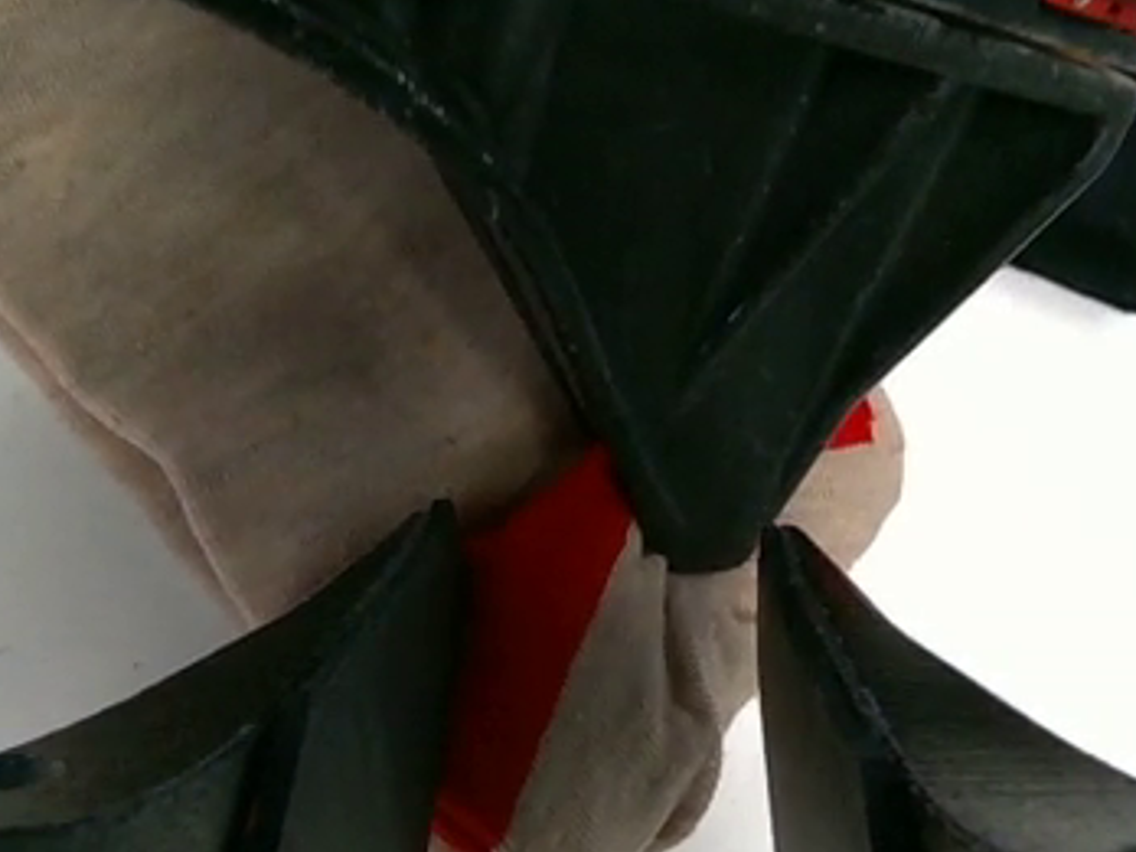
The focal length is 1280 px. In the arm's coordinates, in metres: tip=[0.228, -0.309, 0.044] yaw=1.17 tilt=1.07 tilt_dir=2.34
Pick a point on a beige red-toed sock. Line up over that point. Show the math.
Beige red-toed sock: at (204, 292)
Spot straight below the gripper: (607, 548)
Error right in the picture ≈ -0.040 m
Error up in the picture ≈ 0.029 m
Picture right, in the arm's axes = (cos(yaw), sin(yaw)) = (cos(1.17), sin(1.17)) = (0.390, 0.921)
Picture up, in the arm's axes = (-sin(yaw), cos(yaw)) = (-0.921, 0.390)
Move = error right × picture right + error up × picture up = -0.040 × (0.390, 0.921) + 0.029 × (-0.921, 0.390) = (-0.042, -0.026) m
New position = tip + move = (0.228, -0.309) + (-0.042, -0.026) = (0.186, -0.335) m
Distance to move = √((-0.042)² + (-0.026)²) = 0.049 m
Lined up before the move (within 0.02 m)? 0.049 ≥ 0.02, so no
